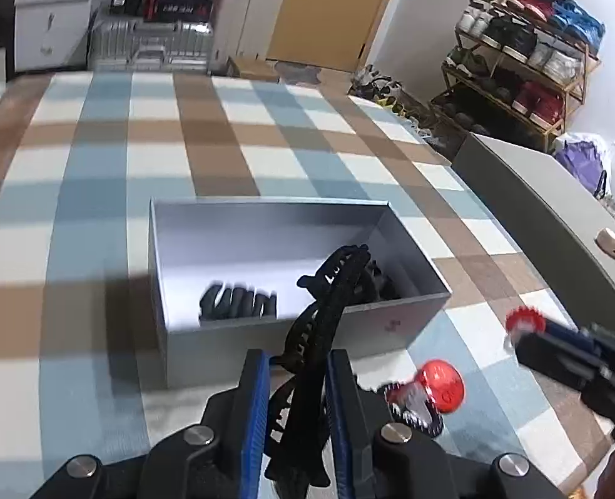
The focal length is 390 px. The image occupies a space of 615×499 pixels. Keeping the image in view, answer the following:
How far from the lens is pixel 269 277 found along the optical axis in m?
0.289

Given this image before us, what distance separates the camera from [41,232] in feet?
0.822

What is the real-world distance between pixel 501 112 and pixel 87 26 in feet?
6.052

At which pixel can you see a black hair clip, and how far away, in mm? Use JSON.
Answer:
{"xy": [318, 341], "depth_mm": 124}

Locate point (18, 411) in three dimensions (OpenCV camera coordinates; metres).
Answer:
(-0.162, 0.089, 0.156)

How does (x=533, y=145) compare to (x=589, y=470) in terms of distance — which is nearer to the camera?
(x=589, y=470)

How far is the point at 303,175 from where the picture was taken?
417 millimetres

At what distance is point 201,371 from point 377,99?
1.890 meters

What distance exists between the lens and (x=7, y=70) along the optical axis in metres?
1.165

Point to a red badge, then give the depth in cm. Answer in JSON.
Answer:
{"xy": [443, 386], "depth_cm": 25.8}

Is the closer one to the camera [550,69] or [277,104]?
[277,104]

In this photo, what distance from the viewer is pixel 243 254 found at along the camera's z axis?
28.2 centimetres

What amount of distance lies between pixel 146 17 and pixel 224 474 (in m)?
1.512

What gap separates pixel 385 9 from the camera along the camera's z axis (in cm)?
215.9

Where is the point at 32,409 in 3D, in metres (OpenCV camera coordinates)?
(-0.154, 0.088, 0.161)

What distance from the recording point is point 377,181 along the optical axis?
0.459m

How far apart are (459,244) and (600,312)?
0.812 feet

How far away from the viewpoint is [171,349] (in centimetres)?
17.2

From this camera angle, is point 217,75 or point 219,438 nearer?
point 219,438
